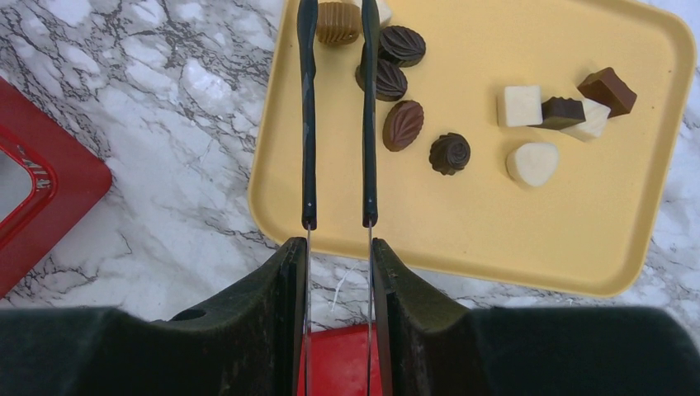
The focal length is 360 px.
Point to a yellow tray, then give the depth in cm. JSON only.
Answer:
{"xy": [494, 222], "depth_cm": 26.8}

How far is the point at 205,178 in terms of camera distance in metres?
0.23

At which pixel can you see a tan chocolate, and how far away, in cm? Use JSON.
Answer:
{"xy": [339, 23], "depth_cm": 21.7}

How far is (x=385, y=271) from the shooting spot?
0.334 feet

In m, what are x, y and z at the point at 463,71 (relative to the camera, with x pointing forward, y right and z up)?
(0.253, 0.079, 0.091)

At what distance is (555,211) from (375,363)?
18.0 centimetres

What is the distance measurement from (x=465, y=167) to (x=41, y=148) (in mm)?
252

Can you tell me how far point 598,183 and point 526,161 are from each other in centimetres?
7.8

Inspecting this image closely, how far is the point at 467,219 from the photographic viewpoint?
0.27 m

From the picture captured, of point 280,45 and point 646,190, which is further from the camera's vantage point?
point 646,190

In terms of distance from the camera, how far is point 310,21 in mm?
159

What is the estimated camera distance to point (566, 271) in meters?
0.28

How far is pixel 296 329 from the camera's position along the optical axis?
0.11 meters

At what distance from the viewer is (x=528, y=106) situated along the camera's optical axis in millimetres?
246

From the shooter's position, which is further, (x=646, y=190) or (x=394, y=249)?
(x=646, y=190)

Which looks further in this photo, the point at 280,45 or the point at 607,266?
the point at 607,266

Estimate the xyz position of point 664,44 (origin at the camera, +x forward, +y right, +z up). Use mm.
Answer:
(275, 242, 120)

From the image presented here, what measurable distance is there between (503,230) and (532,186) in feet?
0.13

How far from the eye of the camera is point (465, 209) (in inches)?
10.38
